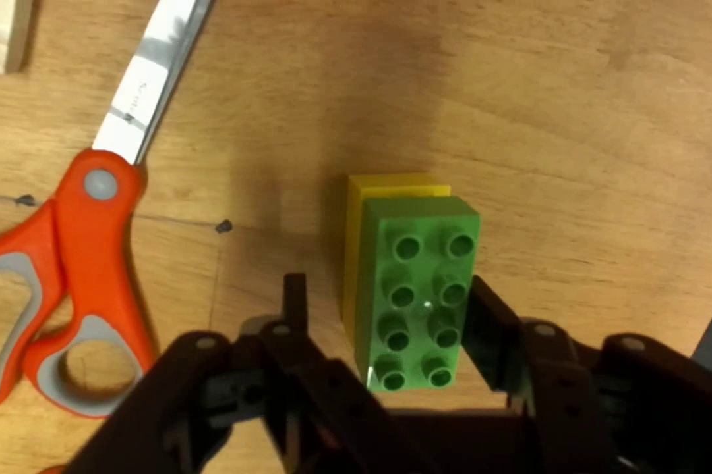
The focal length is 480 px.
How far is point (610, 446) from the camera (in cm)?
7.7
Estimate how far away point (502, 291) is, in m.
0.208
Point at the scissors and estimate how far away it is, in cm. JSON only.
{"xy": [60, 249], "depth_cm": 16.8}
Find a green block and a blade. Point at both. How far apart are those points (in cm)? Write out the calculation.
Green block: pixel (420, 231), depth ≈ 14.5 cm
Blade: pixel (157, 63), depth ≈ 15.1 cm
Offset across the image ≈ 9.6 cm
Depth offset = 15.1 − 14.5 = 0.6 cm
Total distance = √(offset across the image² + depth offset²) = √(9.6² + 0.6²) = 9.6 cm
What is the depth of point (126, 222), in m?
0.176
